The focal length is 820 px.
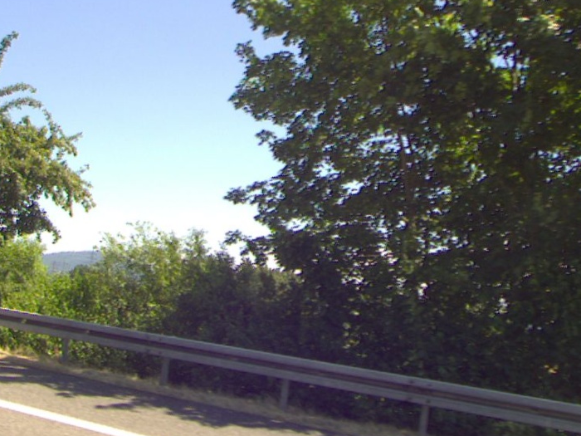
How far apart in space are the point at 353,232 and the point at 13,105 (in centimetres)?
1010

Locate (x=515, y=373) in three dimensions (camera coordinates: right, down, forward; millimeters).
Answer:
(3212, 2162, 11966)

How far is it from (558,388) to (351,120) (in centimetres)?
502

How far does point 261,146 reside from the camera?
15.4 m

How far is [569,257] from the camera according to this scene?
39.9 ft

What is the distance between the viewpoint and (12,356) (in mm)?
13064

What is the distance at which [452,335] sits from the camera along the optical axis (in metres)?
12.5

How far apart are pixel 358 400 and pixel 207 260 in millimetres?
5095

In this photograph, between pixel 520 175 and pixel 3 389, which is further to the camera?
pixel 520 175

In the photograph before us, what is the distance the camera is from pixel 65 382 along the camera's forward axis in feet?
36.0

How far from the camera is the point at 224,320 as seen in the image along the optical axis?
14651mm

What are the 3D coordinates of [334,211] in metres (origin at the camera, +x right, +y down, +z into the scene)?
(0.69, -0.10, 13.51)

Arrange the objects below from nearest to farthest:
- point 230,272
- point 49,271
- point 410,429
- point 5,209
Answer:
point 410,429
point 230,272
point 49,271
point 5,209

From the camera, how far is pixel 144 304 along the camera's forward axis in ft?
54.7

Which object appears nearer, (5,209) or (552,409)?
(552,409)

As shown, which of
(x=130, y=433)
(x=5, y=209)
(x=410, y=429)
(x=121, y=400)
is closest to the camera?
(x=130, y=433)

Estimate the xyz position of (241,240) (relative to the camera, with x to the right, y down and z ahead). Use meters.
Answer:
(-0.89, 0.39, 14.39)

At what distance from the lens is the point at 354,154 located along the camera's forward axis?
46.8ft

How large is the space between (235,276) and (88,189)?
28.7 feet

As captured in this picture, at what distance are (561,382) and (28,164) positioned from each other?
13.0 metres

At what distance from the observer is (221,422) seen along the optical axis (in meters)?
9.49

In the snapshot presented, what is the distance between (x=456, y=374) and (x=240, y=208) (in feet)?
15.3

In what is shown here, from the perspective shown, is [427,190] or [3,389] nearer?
[3,389]
